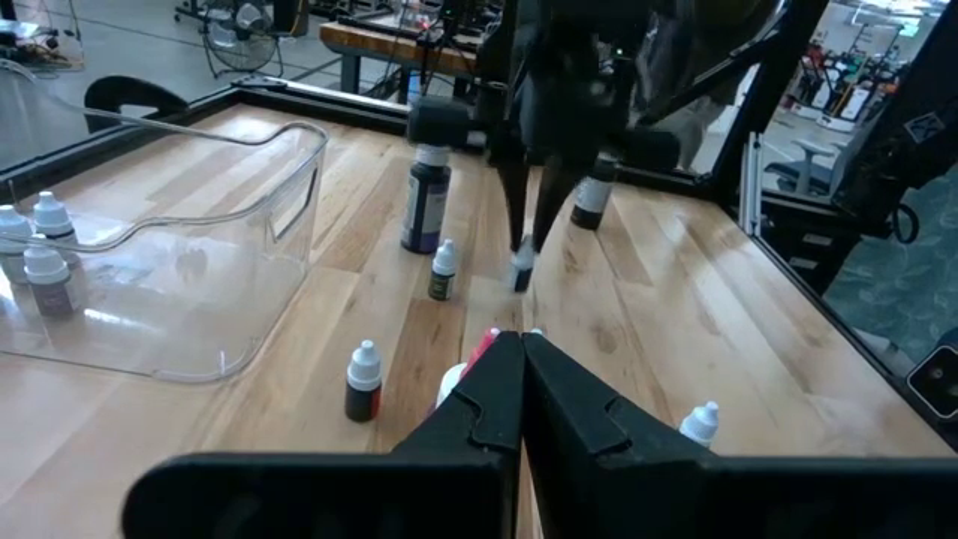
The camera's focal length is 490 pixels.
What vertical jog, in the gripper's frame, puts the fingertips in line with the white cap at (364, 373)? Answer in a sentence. The vertical component of the white cap at (364, 373)'s offset from the gripper axis, in the wrist image, is 8cm down.
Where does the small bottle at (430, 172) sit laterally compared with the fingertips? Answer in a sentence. Measured sideways from the fingers, the position of the small bottle at (430, 172) is 5cm left.
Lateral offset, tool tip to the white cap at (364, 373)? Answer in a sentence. Seen from the wrist camera, the white cap at (364, 373) is offset from the fingertips by 7cm left.
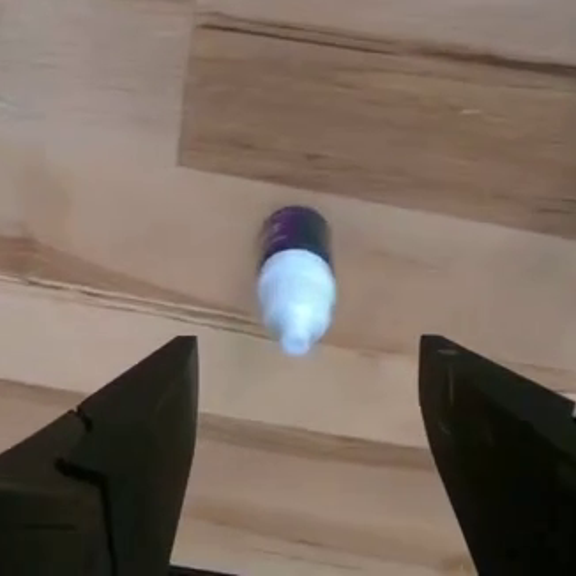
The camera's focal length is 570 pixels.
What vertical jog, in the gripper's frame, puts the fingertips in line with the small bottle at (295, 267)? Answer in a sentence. The vertical component of the small bottle at (295, 267)'s offset from the gripper axis, in the wrist image, is 1cm up.
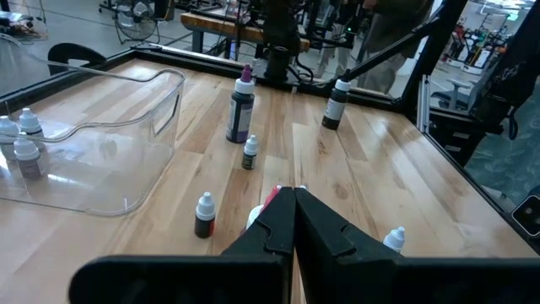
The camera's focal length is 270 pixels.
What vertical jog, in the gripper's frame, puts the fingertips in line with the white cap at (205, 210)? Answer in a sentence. The vertical component of the white cap at (205, 210)'s offset from the gripper axis, in the wrist image, is 8cm down.
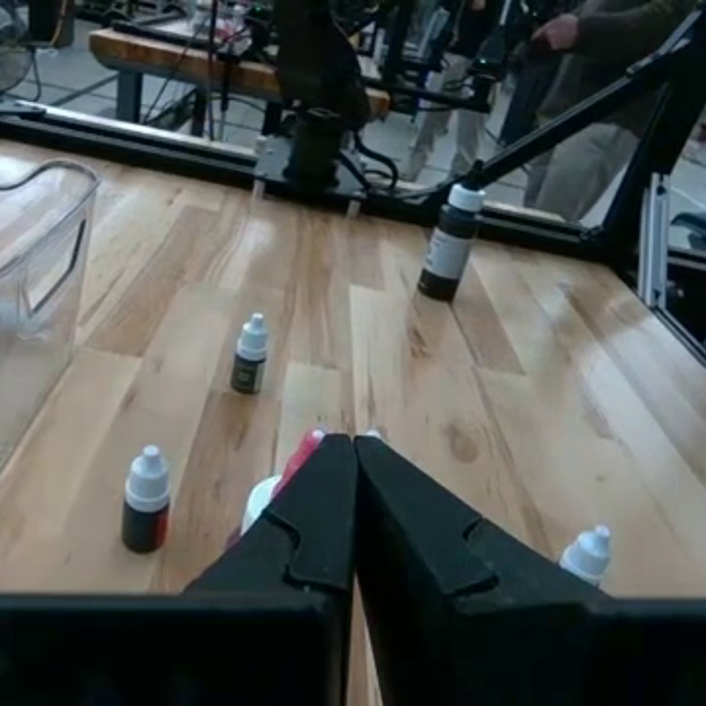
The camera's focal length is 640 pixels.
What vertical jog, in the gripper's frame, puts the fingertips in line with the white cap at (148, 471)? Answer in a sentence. The vertical component of the white cap at (148, 471)'s offset from the gripper axis, in the wrist image, is 7cm down.
